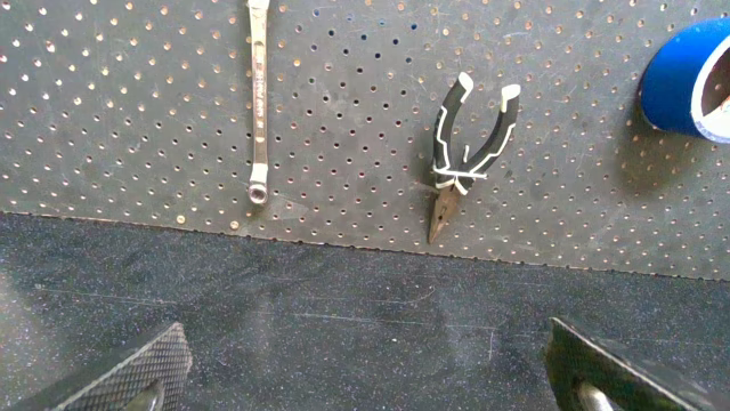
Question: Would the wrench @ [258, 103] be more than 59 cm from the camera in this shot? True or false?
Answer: False

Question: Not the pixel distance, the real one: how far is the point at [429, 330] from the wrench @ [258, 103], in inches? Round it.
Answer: 9 in

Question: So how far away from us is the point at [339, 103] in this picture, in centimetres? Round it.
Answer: 32 cm

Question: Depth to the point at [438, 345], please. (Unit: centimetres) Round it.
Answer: 29 cm

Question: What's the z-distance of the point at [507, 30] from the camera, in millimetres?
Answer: 295 mm

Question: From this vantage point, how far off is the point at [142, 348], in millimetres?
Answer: 82 mm

